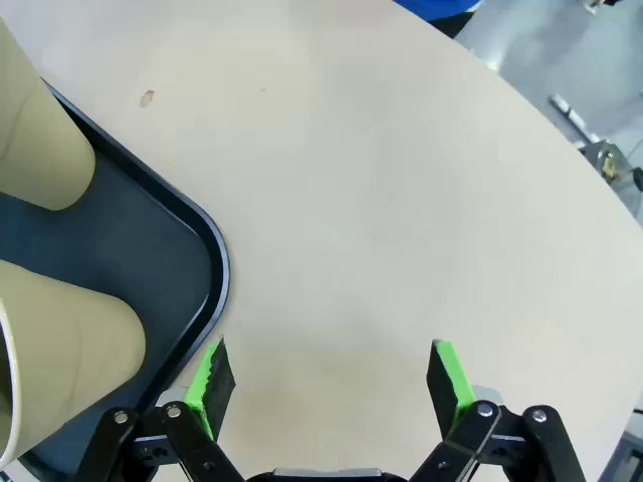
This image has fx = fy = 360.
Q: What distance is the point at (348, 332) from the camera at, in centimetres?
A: 25.3 cm
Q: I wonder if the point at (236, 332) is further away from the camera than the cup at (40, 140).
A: yes
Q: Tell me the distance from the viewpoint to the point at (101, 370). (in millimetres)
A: 151 mm
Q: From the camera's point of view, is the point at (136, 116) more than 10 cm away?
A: yes
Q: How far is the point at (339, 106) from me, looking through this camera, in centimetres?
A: 27.9 cm
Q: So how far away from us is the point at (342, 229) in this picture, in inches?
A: 10.4 in
